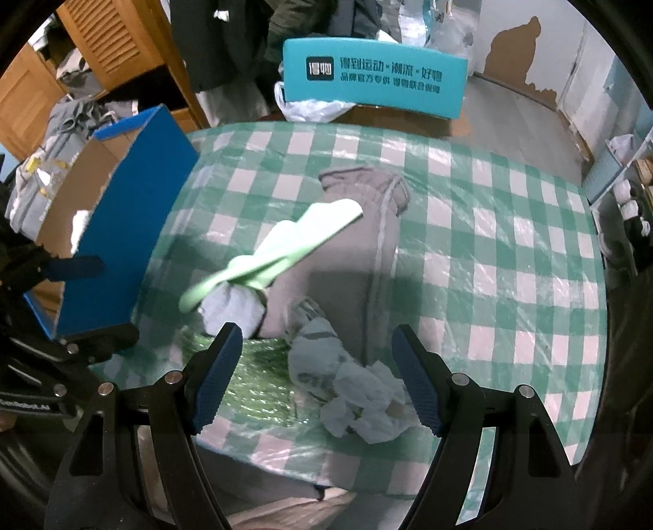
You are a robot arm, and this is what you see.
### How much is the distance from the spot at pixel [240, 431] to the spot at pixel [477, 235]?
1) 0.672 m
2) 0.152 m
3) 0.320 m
3) 0.320 m

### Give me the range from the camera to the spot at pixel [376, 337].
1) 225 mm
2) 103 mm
1) 225 mm

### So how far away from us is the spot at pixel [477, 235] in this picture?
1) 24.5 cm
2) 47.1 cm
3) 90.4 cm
1) 24.5 cm

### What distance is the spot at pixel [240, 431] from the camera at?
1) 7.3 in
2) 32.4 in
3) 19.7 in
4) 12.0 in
1) 7.3 in

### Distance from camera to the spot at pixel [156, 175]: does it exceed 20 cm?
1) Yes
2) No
1) Yes

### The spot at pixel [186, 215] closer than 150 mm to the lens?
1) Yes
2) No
2) No

